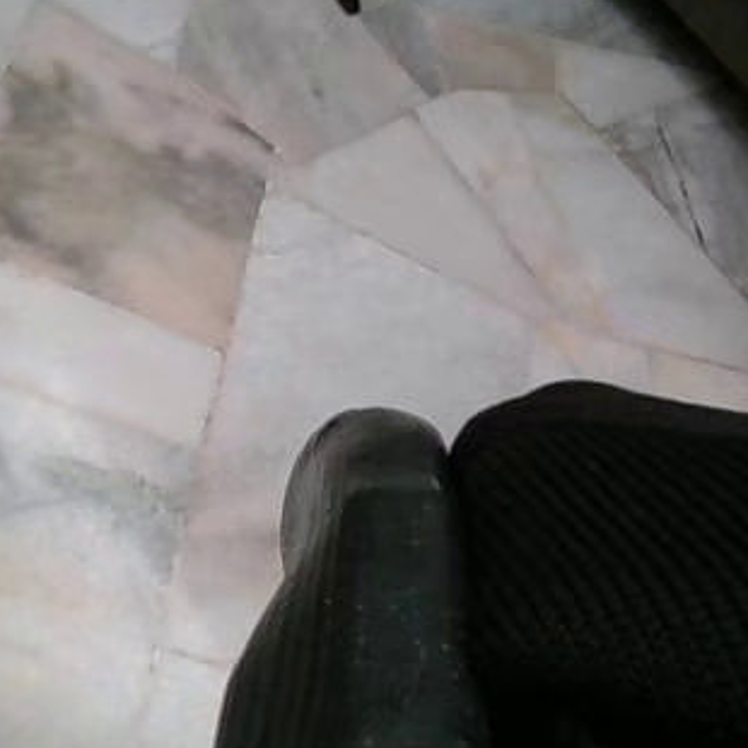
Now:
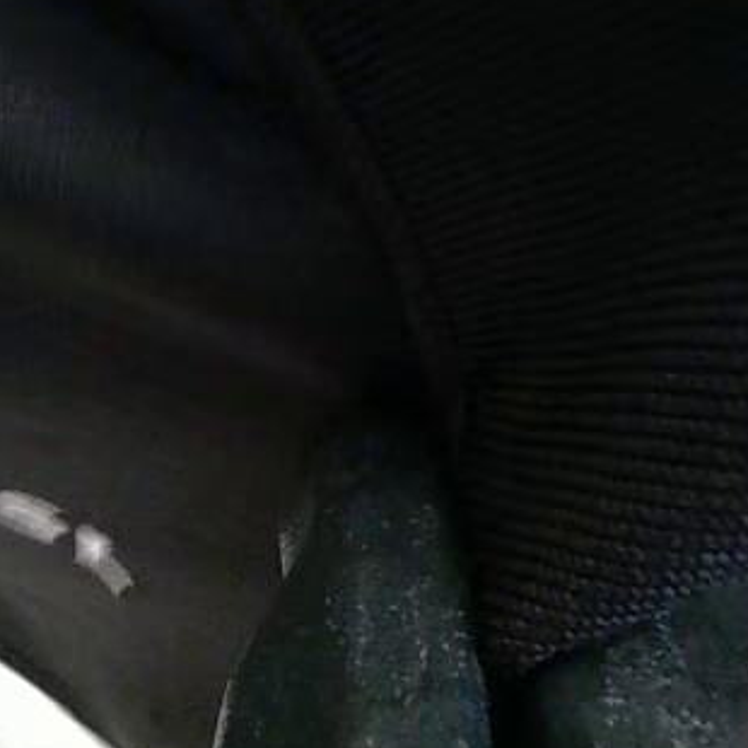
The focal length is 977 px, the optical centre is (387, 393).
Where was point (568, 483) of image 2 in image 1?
moved
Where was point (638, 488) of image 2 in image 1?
moved
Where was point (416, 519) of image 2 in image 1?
on the gripper
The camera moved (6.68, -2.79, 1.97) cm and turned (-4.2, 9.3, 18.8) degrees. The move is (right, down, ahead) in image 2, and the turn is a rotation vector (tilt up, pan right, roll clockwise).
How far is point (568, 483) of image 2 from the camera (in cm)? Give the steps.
In image 1: it moved, so can't triangulate
Depth ~ 6.5 cm
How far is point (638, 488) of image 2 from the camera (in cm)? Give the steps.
In image 1: it moved, so can't triangulate
Depth ~ 6.3 cm
